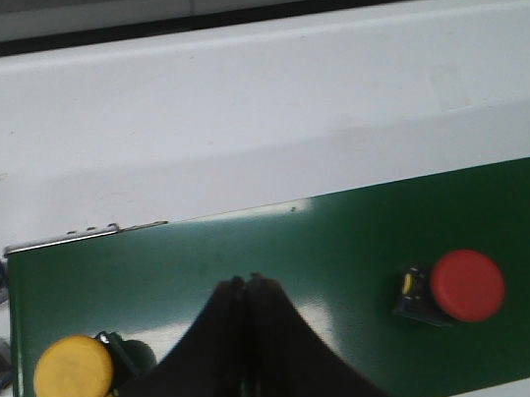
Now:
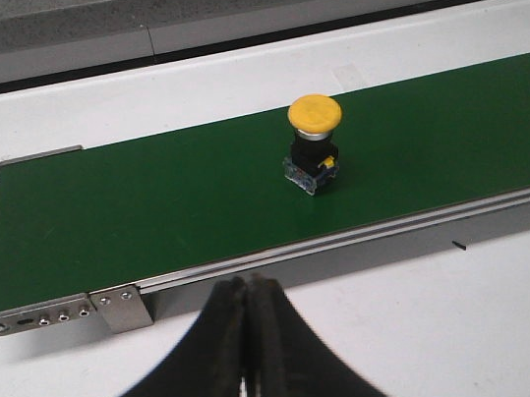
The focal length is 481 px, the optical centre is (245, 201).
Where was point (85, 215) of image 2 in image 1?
[133, 345]
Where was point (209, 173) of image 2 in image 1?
[291, 289]
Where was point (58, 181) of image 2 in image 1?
[93, 283]
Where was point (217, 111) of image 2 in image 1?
[278, 125]
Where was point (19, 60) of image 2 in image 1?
[7, 24]
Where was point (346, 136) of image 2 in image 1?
[467, 245]
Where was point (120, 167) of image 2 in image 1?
[173, 266]
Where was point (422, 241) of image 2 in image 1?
hidden
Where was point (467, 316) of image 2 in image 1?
out of view
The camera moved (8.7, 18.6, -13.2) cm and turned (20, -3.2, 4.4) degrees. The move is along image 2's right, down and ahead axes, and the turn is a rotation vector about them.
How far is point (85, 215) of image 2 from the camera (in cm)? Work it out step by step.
In image 1: (133, 345)
Lens distortion: small
With the camera's turn undone = (133, 345) rotated by (-20, 3.2, -4.4) degrees = (163, 565)
Shift in y = 565 − 215 = 350 px
Pixels from centre = 565 − 201 = 364 px
Depth = (focal length × move down − pixels from centre × move ahead) ÷ shift = (481 × 18.6 − 364 × (-13.2)) ÷ 350 = (8946.6 − (-4804.8)) ÷ 350 = 13751.4 ÷ 350 = 39.3 cm
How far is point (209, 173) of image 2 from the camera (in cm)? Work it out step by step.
In image 1: (291, 289)
Lens distortion: small
With the camera's turn undone = (291, 289) rotated by (-20, 3.2, -4.4) degrees = (342, 478)
Shift in y = 478 − 173 = 305 px
Pixels from centre = 478 − 201 = 277 px
Depth = (focal length × move down − pixels from centre × move ahead) ÷ shift = (481 × 18.6 − 277 × (-13.2)) ÷ 305 = (8946.6 − (-3656.4)) ÷ 305 = 12603 ÷ 305 = 41.3 cm
